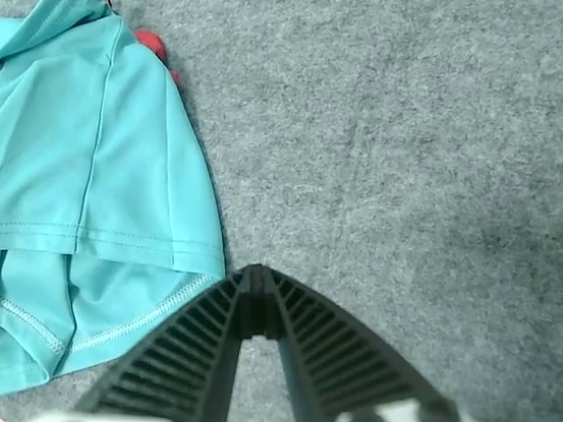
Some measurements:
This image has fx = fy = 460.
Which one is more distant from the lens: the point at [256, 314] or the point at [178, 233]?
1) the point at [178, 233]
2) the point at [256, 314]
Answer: 1
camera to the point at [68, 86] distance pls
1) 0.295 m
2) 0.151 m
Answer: 1
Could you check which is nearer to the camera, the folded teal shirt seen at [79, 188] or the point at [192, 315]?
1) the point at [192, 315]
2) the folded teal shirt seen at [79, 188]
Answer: 1
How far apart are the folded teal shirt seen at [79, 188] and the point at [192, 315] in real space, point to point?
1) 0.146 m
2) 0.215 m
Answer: 2
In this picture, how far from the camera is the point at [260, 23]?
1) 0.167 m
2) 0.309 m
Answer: 2
